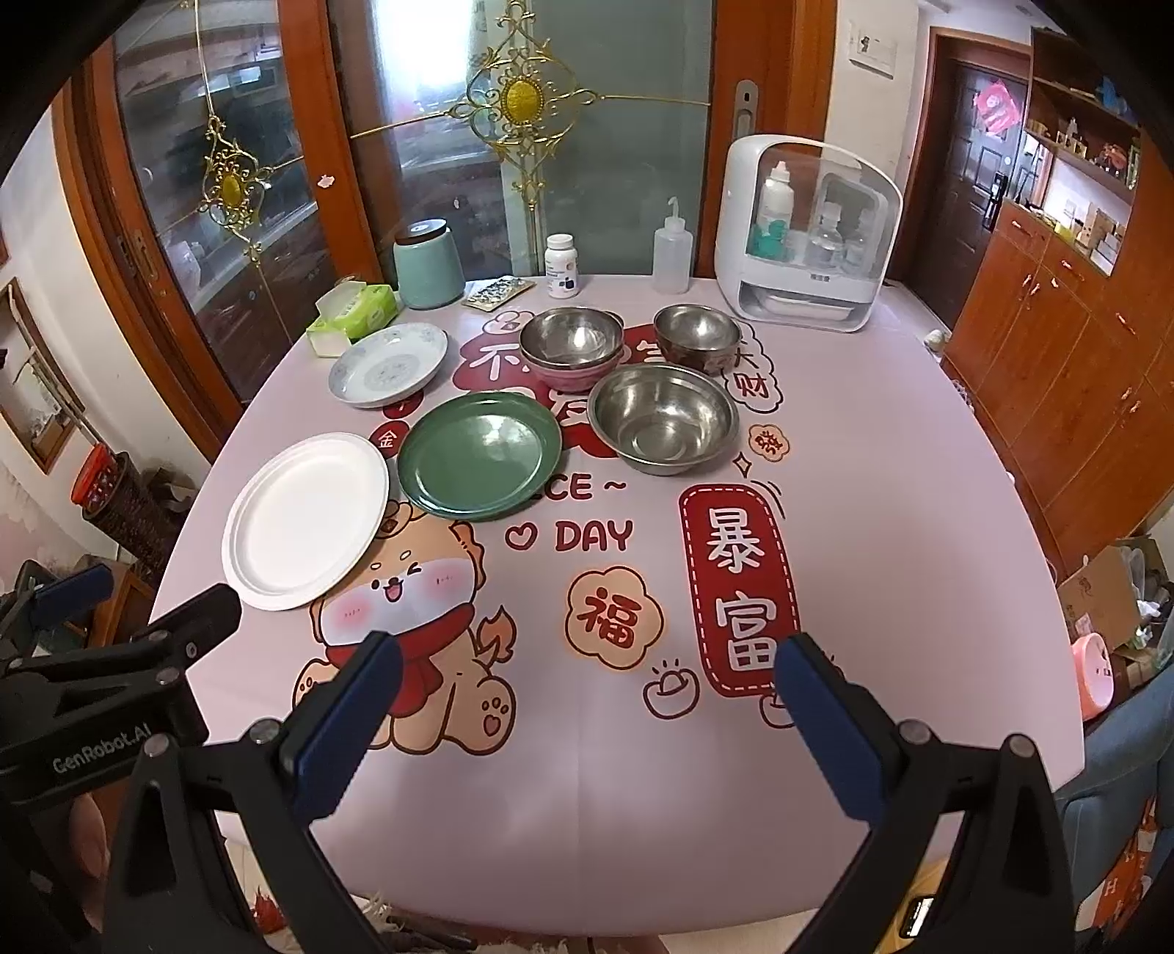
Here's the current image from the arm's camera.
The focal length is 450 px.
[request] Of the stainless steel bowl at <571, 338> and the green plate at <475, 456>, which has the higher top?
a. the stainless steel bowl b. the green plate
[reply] a. the stainless steel bowl
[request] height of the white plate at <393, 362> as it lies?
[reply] 2.0 centimeters.
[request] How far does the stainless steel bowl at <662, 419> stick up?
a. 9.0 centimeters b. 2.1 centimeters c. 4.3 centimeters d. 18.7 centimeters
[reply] c. 4.3 centimeters
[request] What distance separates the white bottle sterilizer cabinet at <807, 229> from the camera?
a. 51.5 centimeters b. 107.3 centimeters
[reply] a. 51.5 centimeters
